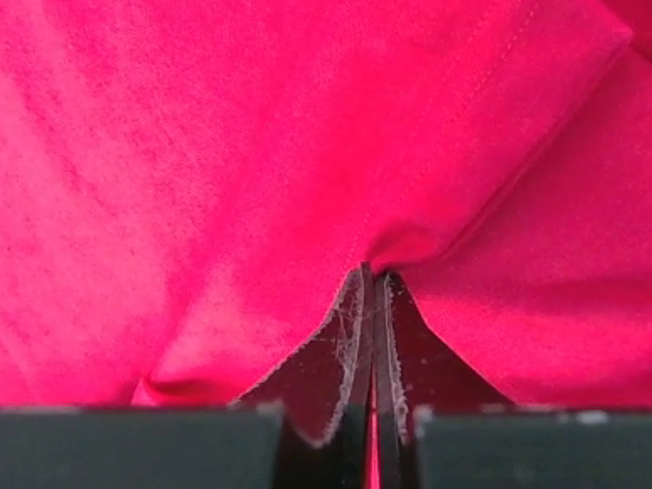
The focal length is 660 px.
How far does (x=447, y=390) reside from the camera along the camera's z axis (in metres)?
0.082

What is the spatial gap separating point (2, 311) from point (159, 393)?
6.6cm

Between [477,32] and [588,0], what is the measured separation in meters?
0.021

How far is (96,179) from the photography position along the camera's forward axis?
0.183 metres

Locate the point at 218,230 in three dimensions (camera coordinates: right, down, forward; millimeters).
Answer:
(-27, -4, 173)

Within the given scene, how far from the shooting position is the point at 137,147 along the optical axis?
0.562 ft

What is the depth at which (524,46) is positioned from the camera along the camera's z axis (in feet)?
0.367

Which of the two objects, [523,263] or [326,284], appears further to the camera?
[326,284]

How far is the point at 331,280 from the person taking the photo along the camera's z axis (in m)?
0.162

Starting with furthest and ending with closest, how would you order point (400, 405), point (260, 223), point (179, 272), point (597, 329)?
1. point (179, 272)
2. point (260, 223)
3. point (597, 329)
4. point (400, 405)

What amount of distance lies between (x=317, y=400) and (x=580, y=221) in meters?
0.073

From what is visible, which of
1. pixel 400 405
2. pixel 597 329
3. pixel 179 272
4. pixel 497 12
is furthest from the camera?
pixel 179 272

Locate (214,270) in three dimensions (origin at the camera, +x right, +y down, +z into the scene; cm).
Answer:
(-2.9, 0.7, 17.6)

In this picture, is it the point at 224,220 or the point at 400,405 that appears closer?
the point at 400,405

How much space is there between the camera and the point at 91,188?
0.610 feet

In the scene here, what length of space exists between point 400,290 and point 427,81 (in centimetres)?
4.1

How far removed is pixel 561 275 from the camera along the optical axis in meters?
0.135

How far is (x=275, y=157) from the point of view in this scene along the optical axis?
0.150 m

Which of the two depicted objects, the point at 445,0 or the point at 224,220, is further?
the point at 224,220

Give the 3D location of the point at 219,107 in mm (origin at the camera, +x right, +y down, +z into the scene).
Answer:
(-24, -32, 153)

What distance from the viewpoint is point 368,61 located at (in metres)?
0.128
